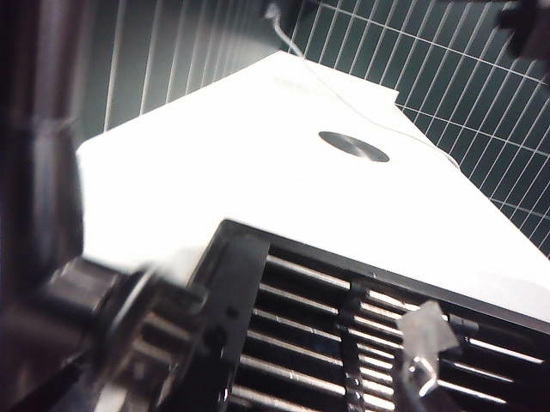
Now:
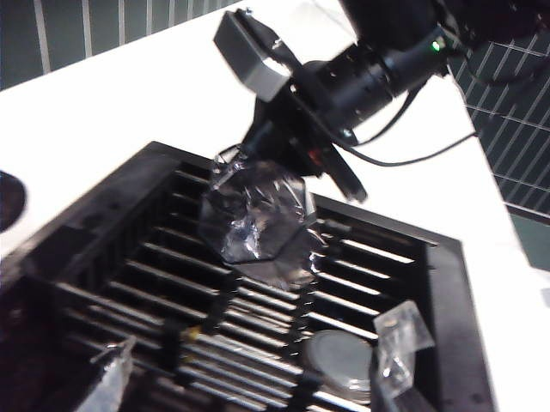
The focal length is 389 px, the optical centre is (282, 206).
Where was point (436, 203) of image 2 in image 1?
[521, 289]
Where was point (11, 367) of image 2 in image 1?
out of view
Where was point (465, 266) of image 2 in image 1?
out of view
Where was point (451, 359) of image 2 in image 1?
out of view
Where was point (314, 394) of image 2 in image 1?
out of view
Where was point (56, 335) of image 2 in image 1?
out of view
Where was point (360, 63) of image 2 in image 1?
moved
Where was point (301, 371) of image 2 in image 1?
out of view
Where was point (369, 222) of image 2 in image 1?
[491, 318]
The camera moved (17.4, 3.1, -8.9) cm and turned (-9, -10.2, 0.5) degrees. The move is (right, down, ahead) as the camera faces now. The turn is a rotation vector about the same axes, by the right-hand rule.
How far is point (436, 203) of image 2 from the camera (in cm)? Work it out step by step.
In image 1: (521, 289)
Lens distortion: small
Corrected for the turn = (521, 289) rotated by (9, 10.2, -0.5) degrees = (623, 231)
Parallax in x = 623 − 436 = 187 px
Pixels from centre = 623 − 282 = 341 px
Depth = (focal length × move right − pixels from centre × move ahead) / parallax = (389 × 17.4 − 341 × (-8.9)) / 187 = (6768.6 − (-3034.9)) / 187 = 9803.5 / 187 = 52.4 cm
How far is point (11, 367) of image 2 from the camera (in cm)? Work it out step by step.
In image 1: out of view, so can't triangulate
Depth ≈ 31.1 cm
